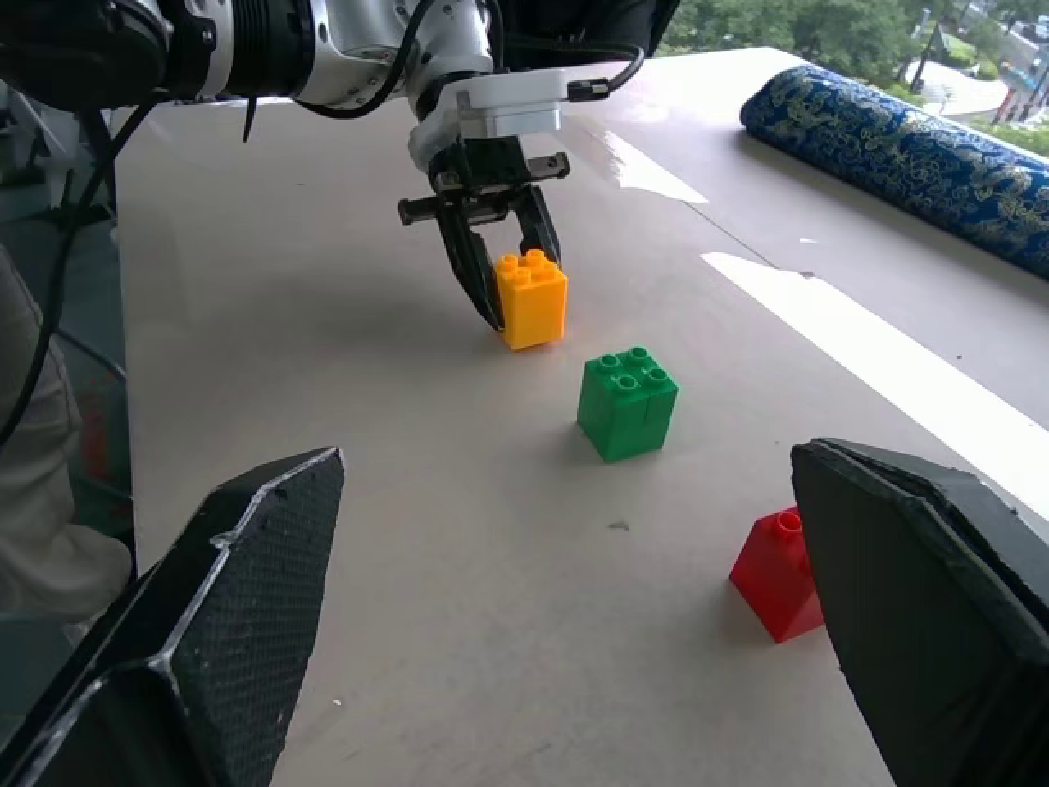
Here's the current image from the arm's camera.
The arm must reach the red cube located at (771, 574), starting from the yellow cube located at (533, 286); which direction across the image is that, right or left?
Right

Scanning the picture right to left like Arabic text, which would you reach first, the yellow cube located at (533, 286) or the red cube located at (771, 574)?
The red cube

